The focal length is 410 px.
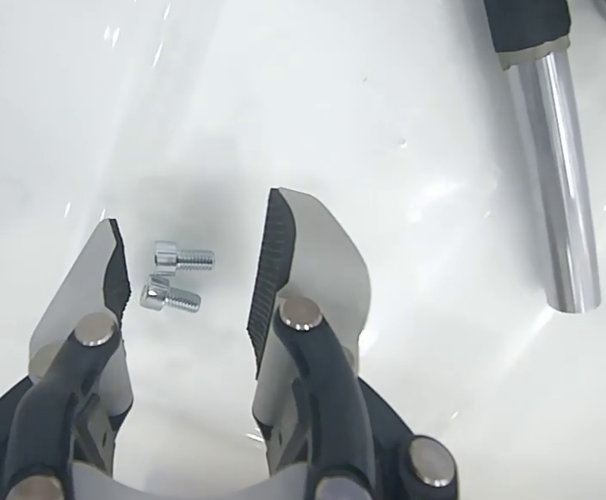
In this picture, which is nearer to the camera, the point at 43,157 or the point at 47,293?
the point at 43,157

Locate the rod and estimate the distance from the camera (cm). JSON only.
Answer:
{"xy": [530, 9], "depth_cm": 11.1}

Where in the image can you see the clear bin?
(14, 50)

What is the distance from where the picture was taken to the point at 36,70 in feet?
0.381

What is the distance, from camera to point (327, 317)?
0.313ft

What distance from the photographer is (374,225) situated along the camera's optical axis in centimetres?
15.6

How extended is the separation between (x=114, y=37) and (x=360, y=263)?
102 mm

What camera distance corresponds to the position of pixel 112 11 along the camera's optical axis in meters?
0.113

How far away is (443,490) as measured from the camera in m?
0.072

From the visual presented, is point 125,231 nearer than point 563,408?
Yes

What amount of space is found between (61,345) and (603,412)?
0.727 feet

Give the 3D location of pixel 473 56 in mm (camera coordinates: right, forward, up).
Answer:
(54, 135, 60)

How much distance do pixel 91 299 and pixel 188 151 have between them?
0.066 meters

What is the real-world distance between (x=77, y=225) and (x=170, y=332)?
0.184 ft

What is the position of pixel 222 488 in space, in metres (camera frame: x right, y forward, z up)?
(-0.037, 0.199, -0.111)

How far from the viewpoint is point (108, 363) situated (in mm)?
76

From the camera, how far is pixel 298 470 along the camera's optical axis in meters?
0.067

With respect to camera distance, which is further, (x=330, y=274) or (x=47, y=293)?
(x=47, y=293)

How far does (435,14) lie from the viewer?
129 mm
